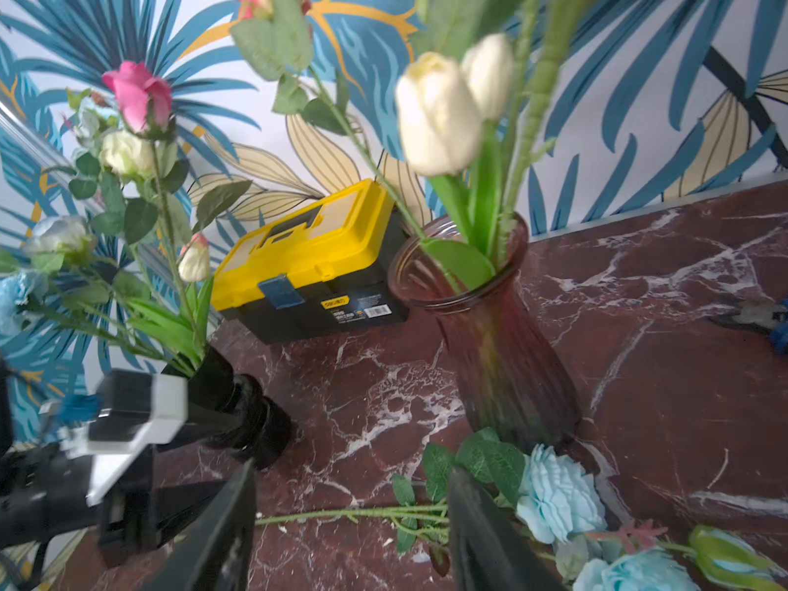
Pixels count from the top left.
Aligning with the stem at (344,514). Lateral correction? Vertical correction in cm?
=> 0.7 cm left, then 29.1 cm down
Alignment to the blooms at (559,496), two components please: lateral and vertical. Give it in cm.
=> 15.2 cm right, then 14.5 cm down
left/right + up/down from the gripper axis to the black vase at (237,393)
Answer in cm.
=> 15.5 cm left, then 23.3 cm down
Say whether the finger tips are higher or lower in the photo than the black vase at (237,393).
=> lower
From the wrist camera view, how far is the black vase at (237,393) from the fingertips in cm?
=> 39.9 cm
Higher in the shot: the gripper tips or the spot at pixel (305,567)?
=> the gripper tips
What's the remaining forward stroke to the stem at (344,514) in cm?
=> 16.8 cm
